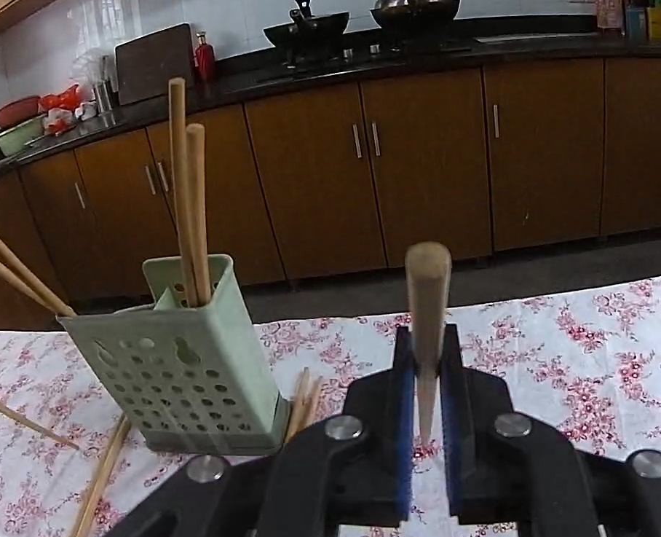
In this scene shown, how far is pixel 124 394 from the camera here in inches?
11.88

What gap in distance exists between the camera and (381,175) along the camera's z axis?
1.39 metres

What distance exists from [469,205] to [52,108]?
1982 mm

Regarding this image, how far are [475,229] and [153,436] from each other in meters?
1.31

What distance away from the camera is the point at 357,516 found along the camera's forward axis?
7.1 cm

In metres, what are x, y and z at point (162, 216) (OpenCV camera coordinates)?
(-0.621, -0.177, 1.553)

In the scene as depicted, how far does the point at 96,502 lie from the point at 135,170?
1387 mm

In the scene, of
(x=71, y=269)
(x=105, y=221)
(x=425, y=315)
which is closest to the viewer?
(x=425, y=315)

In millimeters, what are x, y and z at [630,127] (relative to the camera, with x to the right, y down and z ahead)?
(962, -455, 1166)

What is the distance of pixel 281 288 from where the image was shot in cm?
170.8

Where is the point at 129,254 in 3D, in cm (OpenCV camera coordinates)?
(-80.8, -3.9, 166.3)

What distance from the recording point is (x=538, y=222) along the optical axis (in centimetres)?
139.8

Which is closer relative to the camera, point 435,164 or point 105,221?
point 435,164

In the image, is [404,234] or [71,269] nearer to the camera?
[404,234]

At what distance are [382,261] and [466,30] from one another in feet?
3.28

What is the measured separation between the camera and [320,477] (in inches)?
2.77

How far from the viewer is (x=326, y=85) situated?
4.126 ft

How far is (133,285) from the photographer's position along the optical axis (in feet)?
5.72

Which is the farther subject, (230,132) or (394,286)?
(394,286)

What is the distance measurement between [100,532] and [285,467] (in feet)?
1.01

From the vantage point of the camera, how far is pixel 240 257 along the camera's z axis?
5.285 feet

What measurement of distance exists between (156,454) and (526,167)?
132.5 cm

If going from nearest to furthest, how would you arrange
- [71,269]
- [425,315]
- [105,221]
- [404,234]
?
1. [425,315]
2. [404,234]
3. [105,221]
4. [71,269]
